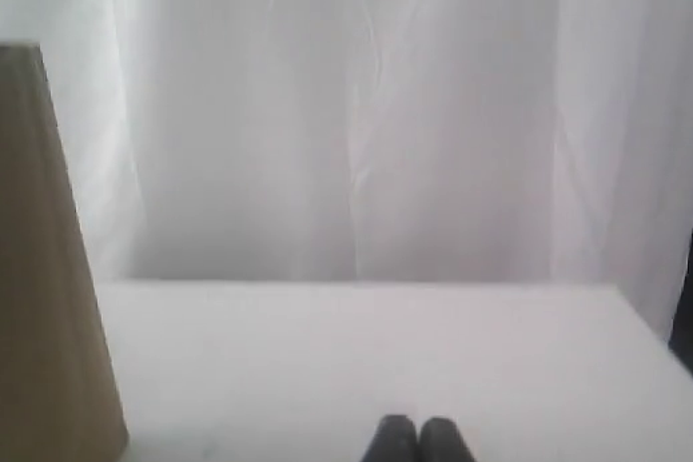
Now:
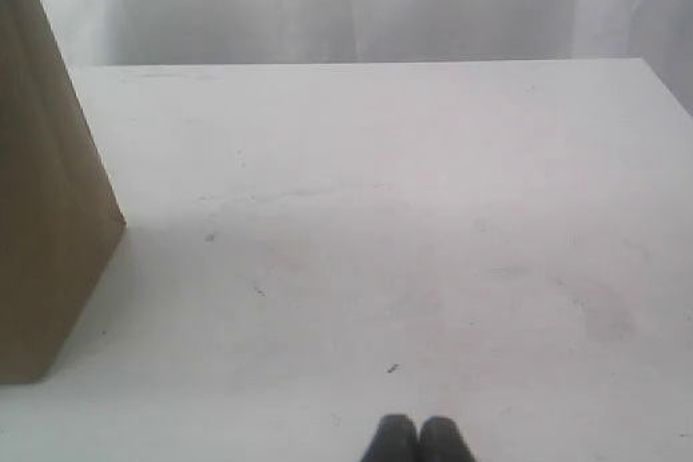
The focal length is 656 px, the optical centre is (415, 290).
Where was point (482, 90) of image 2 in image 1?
[469, 307]
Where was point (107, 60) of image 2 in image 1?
[127, 275]
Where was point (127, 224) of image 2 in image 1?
[130, 436]
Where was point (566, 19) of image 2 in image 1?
[544, 246]
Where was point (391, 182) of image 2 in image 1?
[384, 395]
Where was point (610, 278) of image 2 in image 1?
out of view
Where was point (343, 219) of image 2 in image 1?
[338, 433]
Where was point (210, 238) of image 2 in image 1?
[209, 451]
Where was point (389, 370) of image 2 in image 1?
out of view
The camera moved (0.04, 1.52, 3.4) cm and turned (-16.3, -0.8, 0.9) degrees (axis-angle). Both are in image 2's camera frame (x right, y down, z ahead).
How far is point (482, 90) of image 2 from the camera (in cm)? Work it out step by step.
Match in image 1: (469, 307)
Lens distortion: small
Without the rotation = (469, 307) rotated by (16.3, 0.8, -0.9) degrees = (479, 115)
Parallax in y = 115 - 90 = 25 px
Pixels from centre = 115 - 290 = -175 px
Depth = (focal length · move down - pixels from centre · move ahead) / parallax = (656 · 1.52 - (-175) · 3.4) / 25 = (997.12 - (-595)) / 25 = 1592.12 / 25 = 63.7 cm
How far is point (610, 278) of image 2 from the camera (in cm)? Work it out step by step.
Match in image 1: out of view, so can't triangulate
Estimated depth ≈ 40.2 cm
